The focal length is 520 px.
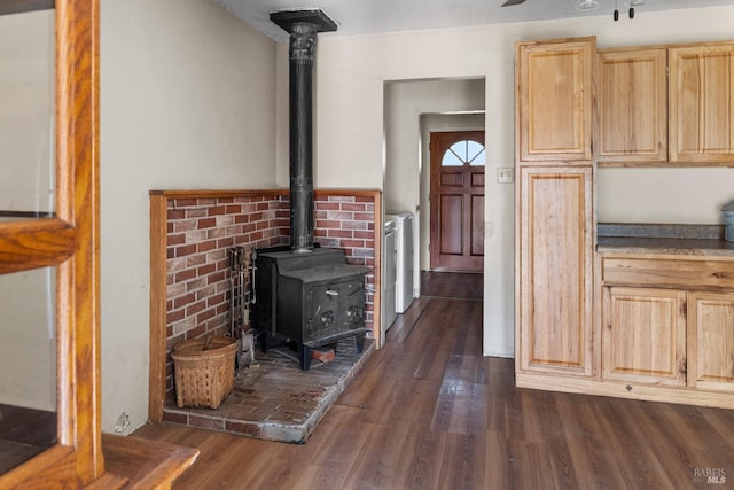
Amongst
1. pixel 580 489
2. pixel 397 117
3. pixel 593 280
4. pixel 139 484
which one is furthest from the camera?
pixel 397 117

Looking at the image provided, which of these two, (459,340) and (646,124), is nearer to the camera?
(646,124)

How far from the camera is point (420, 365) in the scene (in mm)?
3582

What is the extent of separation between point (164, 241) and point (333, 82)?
1.99m

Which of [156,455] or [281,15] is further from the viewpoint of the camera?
[281,15]

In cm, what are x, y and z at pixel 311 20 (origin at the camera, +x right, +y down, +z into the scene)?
(-37, -149, 344)

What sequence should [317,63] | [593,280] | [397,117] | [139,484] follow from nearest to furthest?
[139,484] < [593,280] < [317,63] < [397,117]

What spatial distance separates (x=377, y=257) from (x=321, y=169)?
819 millimetres

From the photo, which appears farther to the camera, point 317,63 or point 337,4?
point 317,63

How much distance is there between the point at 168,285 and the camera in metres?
2.66

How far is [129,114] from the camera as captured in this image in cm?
243

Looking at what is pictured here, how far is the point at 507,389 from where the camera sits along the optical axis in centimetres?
316

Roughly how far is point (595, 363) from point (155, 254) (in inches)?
99.9

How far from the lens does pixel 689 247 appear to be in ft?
9.73

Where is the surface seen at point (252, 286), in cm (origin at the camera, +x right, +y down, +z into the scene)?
(-75, 27, 341)

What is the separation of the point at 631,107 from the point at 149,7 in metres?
2.77

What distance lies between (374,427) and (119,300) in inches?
54.2

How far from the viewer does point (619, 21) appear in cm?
338

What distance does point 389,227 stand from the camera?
4387mm

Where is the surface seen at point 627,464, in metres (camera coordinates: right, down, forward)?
(1.14, 0.96, 2.27)

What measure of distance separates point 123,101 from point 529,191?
2.26 meters

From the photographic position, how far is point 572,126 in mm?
3055

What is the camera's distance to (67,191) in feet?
2.07
